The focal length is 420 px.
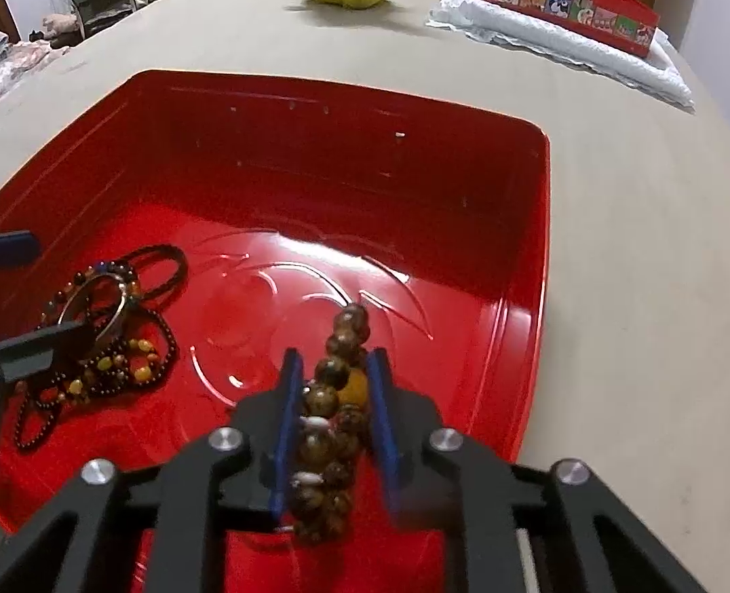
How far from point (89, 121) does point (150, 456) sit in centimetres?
19.2

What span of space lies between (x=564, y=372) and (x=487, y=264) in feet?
0.22

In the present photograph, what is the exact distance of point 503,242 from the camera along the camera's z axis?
0.664 ft

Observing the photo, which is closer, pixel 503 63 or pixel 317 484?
pixel 317 484

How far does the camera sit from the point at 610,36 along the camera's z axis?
15.52 inches

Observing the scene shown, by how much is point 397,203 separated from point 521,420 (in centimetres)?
15.3

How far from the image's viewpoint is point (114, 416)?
0.16 m

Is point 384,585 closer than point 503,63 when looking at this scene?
Yes

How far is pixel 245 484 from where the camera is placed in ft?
0.23

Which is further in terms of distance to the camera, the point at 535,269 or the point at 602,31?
the point at 602,31

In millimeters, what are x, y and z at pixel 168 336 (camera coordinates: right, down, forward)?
(-92, 20, 181)

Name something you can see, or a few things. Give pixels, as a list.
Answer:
- brown bead bracelet (330, 427)

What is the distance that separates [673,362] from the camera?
0.581 feet

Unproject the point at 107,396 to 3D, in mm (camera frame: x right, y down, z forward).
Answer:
(-118, 49, 163)

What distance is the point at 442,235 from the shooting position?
0.21 meters

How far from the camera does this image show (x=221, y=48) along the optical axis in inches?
14.83

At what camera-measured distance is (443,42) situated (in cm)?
38.8

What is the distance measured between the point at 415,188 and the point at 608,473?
171mm
